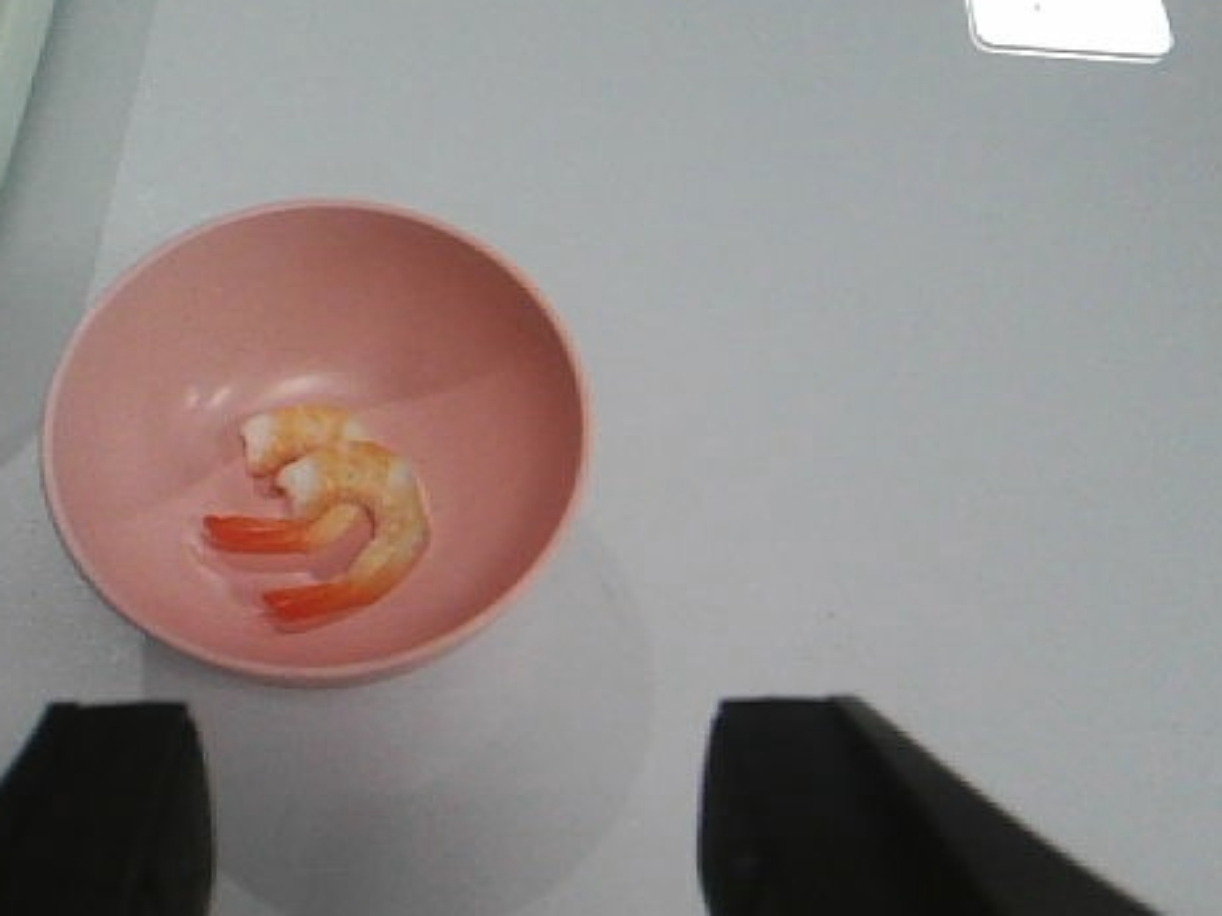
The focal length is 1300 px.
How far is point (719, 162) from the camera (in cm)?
44.0
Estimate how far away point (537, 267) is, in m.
0.417
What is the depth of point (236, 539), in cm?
35.7
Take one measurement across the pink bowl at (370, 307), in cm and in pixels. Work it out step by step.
Real size ~ 13.2 cm
Edge pixels: (72, 341), (557, 535)
Apparent size = sqrt((557 - 72)**2 + (535 - 341)**2) = 522 px
